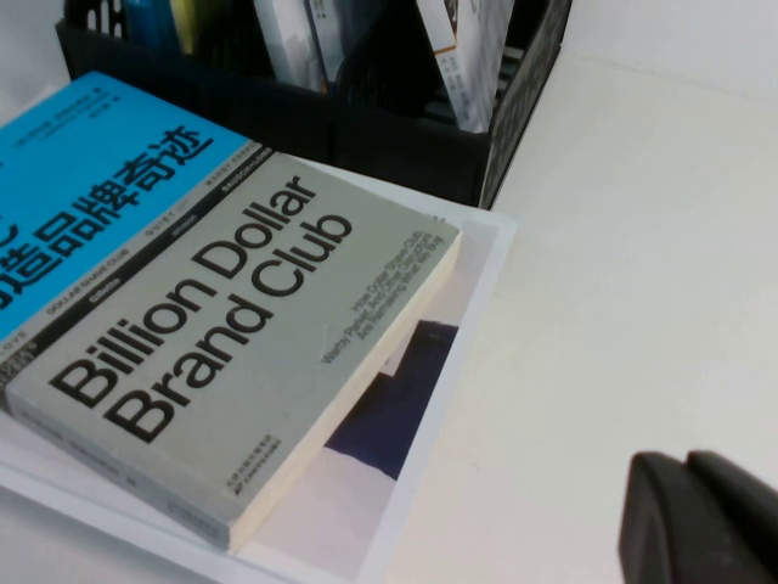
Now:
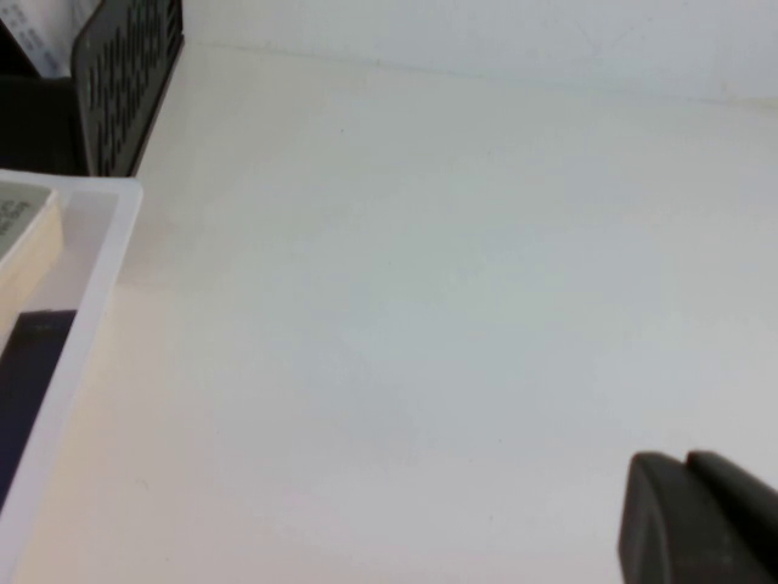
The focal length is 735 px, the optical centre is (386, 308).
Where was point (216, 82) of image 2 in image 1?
[583, 99]
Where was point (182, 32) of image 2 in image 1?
[561, 44]
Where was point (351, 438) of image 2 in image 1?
hidden
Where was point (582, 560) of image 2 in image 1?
out of view
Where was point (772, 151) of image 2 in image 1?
out of view
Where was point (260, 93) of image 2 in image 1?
[622, 115]
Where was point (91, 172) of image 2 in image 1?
[480, 201]
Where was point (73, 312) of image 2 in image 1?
[456, 327]
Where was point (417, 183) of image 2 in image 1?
[760, 236]
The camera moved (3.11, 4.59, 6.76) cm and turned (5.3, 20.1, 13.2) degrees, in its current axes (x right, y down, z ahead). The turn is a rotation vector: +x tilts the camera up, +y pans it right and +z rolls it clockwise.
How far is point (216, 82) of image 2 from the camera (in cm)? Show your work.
Same point in image 1: (583, 99)
Lens distortion: small
With the camera's turn undone = (583, 99) rotated by (-5.3, -20.1, -13.2) degrees = (278, 166)
Disparity in y = 166 - 82 = 84 px
Pixels from centre = 166 - 308 = -142 px
Depth = (focal length * move down - pixels from centre * move ahead) / disparity = (735 * 4.59 - (-142) * 6.76) / 84 = (3373.65 - (-959.92)) / 84 = 4333.57 / 84 = 51.6 cm
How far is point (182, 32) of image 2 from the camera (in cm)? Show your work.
Same point in image 1: (561, 44)
Lens distortion: small
With the camera's turn undone = (561, 44) rotated by (-5.3, -20.1, -13.2) degrees = (246, 118)
Disparity in y = 118 - 32 = 86 px
Pixels from centre = 118 - 308 = -190 px
Depth = (focal length * move down - pixels from centre * move ahead) / disparity = (735 * 4.59 - (-190) * 6.76) / 86 = (3373.65 - (-1284.4)) / 86 = 4658.05 / 86 = 54.2 cm
